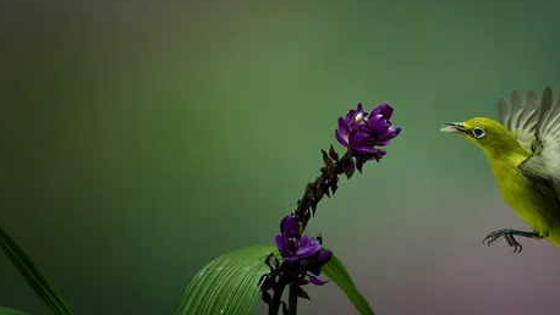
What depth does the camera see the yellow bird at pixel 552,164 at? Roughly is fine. 52 cm.
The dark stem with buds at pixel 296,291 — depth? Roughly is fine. 39 cm.
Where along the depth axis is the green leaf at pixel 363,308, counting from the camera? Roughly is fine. 42 cm.
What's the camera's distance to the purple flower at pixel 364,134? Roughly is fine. 42 cm.
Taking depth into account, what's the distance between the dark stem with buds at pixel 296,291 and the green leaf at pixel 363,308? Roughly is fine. 4 cm.
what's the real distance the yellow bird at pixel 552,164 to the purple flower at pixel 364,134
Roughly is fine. 14 cm.
